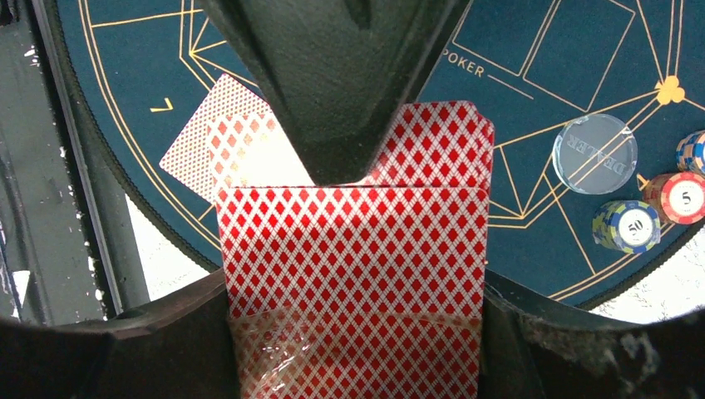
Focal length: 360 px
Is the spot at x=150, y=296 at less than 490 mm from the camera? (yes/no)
Yes.

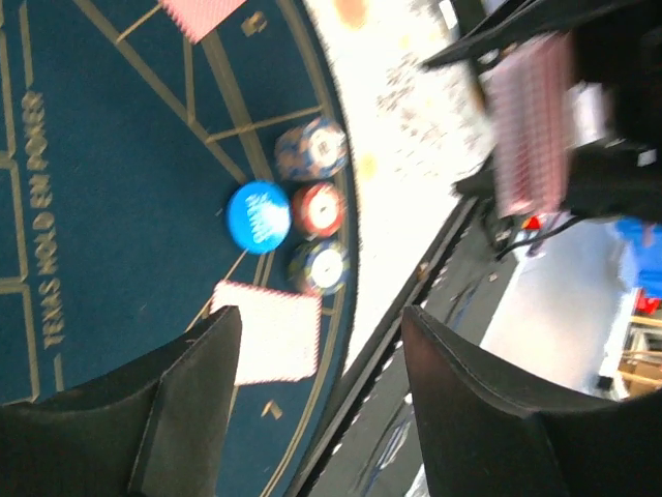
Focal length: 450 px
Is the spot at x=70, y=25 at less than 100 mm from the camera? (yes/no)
No.

